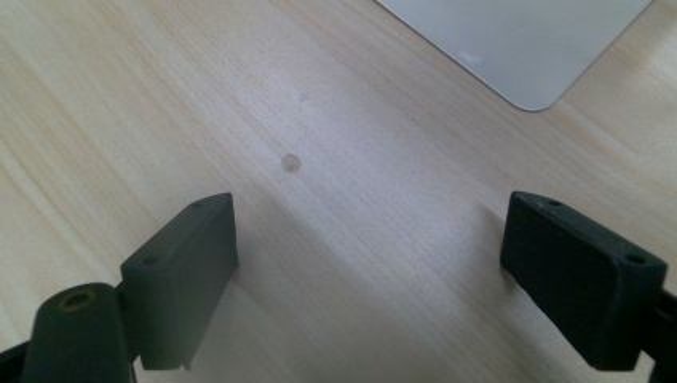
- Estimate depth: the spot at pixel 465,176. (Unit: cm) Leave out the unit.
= 11.0
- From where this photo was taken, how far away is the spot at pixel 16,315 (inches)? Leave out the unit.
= 3.9
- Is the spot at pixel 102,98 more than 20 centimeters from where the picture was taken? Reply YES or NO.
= NO
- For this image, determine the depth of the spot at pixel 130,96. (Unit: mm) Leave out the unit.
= 122
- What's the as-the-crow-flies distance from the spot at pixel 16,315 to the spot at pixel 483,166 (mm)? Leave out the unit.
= 147
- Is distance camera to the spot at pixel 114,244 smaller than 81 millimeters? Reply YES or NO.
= NO
